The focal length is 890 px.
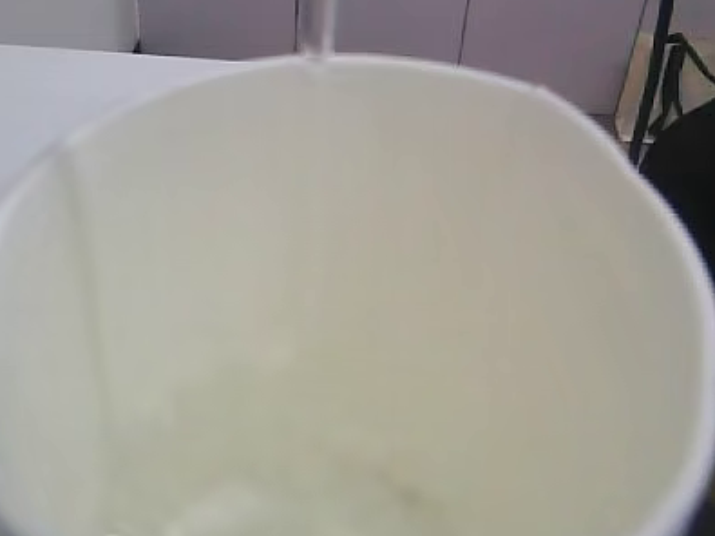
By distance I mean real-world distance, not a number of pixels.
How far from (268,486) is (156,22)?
162.7 cm

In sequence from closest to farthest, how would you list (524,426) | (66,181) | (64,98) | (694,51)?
(66,181)
(524,426)
(64,98)
(694,51)

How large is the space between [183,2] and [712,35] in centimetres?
97.9

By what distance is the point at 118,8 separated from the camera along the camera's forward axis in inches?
58.93

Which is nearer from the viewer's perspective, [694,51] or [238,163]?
[238,163]

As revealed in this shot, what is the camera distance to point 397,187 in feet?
0.416

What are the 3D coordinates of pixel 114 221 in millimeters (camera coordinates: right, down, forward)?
(-30, -6, 109)

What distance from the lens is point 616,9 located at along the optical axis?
1.634 m

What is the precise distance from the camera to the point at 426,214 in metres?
0.127

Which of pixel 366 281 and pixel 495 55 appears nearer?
pixel 366 281

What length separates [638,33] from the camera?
1657 mm

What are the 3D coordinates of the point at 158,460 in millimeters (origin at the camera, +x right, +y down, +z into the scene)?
(-29, 28, 128)

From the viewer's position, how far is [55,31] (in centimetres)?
122.6

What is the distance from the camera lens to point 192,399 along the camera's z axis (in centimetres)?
13.0

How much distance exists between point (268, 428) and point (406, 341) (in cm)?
2.6

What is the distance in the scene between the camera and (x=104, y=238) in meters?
0.109

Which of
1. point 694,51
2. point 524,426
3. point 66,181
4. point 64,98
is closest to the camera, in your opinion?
point 66,181

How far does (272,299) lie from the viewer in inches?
5.24

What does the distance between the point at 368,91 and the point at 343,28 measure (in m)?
1.581

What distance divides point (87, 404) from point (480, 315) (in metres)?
0.055

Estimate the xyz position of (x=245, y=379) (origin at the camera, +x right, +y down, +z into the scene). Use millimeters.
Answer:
(-17, 17, 136)

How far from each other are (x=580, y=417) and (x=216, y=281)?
0.052 meters

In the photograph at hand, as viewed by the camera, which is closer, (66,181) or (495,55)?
(66,181)
